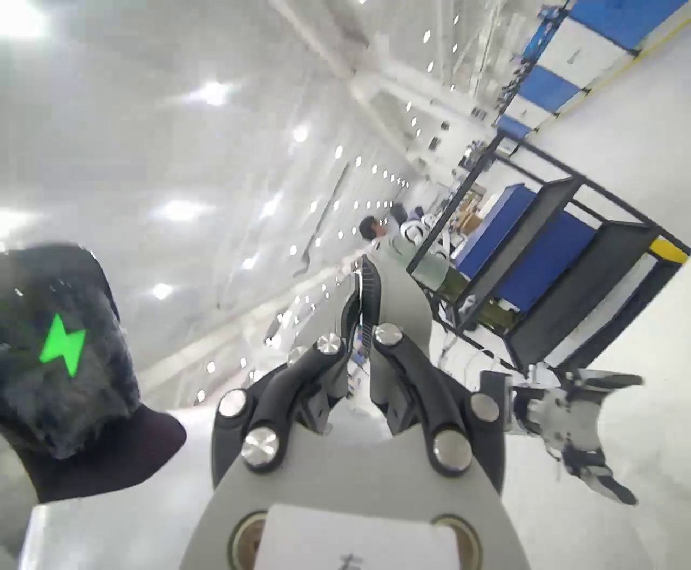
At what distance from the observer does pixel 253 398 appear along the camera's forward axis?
74mm

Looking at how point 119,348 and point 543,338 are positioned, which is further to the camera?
point 543,338

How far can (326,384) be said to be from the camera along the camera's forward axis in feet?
0.275

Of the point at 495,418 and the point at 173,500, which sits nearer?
the point at 495,418

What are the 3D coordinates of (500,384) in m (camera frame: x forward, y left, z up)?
(0.317, -0.186, -0.137)

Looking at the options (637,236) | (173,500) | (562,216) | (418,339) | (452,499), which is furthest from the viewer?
(562,216)

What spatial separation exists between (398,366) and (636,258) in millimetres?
1349

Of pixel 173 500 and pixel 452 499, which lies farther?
pixel 173 500

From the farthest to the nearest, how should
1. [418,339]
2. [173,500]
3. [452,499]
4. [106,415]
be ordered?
[106,415], [173,500], [418,339], [452,499]

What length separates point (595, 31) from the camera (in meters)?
2.960

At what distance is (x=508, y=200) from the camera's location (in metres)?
1.637

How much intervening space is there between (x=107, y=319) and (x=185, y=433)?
17.7 cm

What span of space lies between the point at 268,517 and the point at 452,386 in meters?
0.058

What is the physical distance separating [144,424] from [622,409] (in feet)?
1.715

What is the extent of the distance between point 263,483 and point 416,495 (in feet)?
0.104

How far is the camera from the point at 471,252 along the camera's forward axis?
1.743m

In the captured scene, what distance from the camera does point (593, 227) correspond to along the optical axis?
1.338 metres

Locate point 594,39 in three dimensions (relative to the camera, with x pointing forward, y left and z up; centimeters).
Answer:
(307.2, -327.1, 319.5)

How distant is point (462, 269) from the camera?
1.777 meters

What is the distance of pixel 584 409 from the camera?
0.262m

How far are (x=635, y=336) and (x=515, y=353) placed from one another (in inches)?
40.11

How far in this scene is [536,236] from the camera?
1.062m

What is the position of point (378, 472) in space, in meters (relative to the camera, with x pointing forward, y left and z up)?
(0.054, -0.006, -0.043)
